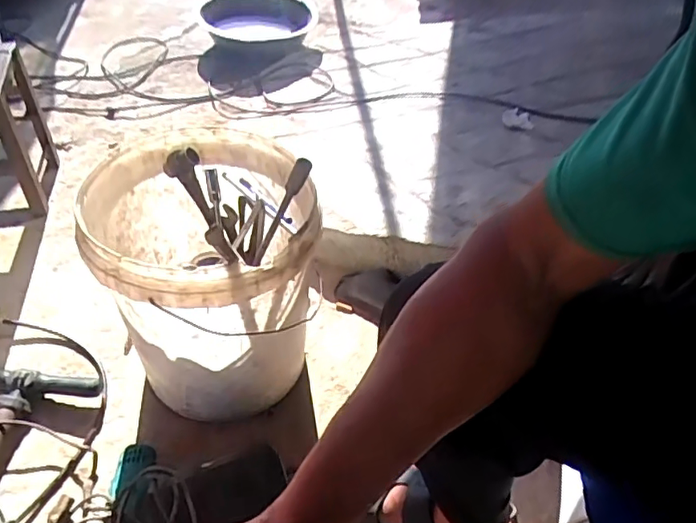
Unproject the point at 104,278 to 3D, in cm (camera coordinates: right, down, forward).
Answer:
(-28.7, 2.0, 66.0)

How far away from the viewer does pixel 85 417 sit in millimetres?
867

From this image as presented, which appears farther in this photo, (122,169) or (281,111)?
(281,111)

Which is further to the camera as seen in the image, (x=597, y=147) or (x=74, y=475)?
(x=74, y=475)

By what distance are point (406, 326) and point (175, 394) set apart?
56.9 centimetres

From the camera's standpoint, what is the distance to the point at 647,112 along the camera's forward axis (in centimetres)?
28.2

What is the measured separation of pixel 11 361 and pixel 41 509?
0.306 metres

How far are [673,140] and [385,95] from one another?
4.352ft

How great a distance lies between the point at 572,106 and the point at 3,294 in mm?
1305

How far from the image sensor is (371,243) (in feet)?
3.427

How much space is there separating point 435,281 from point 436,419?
0.292 ft

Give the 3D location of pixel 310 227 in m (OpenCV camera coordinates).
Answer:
(-0.045, -0.042, 0.684)

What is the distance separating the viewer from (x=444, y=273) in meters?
0.374

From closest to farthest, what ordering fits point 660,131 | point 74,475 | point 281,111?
point 660,131 → point 74,475 → point 281,111

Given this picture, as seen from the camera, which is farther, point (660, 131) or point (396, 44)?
point (396, 44)

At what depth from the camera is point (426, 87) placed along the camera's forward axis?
1634mm

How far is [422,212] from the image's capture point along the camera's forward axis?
3.511 feet

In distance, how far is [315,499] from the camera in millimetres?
335

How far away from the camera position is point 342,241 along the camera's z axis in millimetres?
1042

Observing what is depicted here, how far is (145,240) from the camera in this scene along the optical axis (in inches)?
34.61

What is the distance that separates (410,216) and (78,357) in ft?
2.082

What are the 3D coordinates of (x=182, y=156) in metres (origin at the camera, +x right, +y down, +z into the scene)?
(-0.237, -0.151, 0.802)

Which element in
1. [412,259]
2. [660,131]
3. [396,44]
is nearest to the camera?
[660,131]
